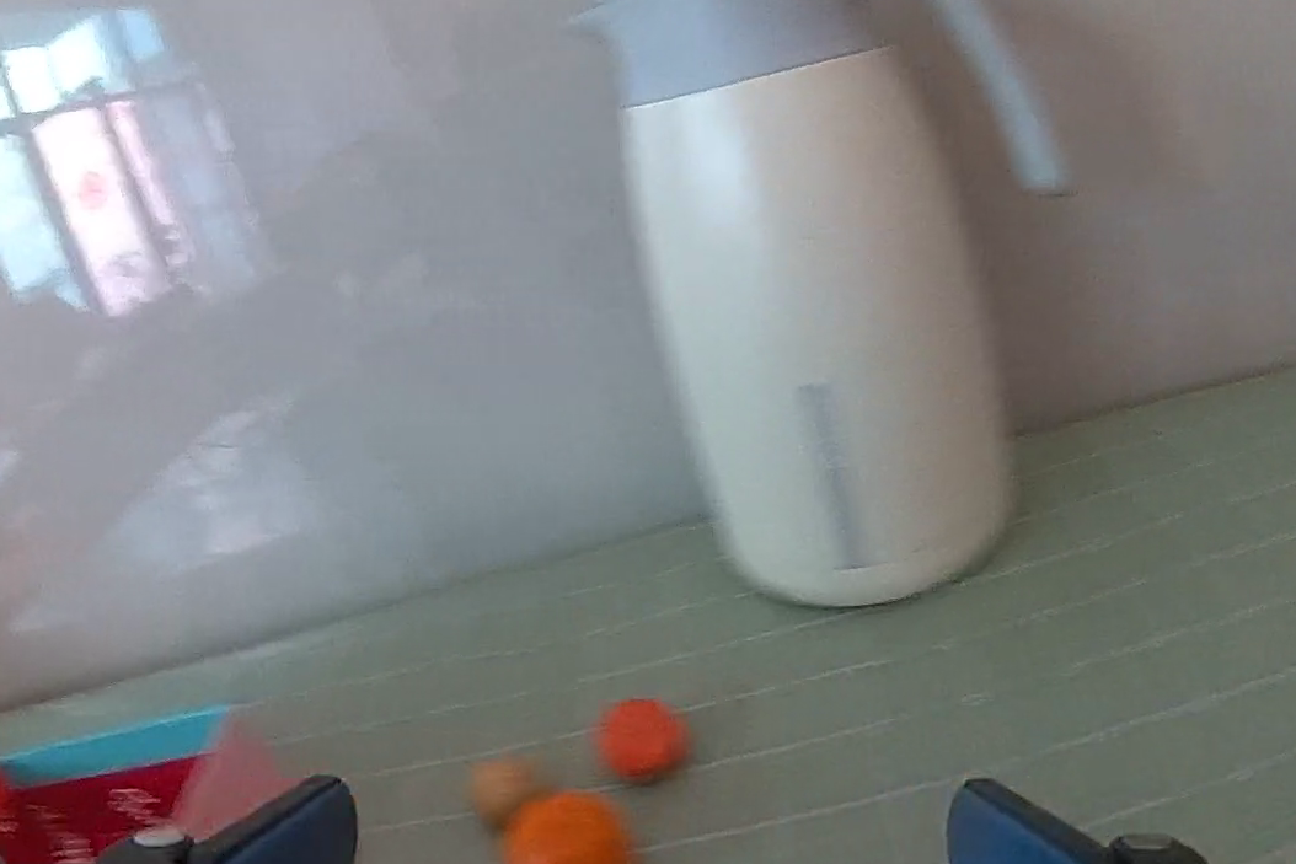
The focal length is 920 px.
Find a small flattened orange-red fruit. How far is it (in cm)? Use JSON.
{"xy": [643, 739], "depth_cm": 31.6}
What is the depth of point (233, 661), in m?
0.497
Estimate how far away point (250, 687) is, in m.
0.465
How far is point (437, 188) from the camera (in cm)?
41.0
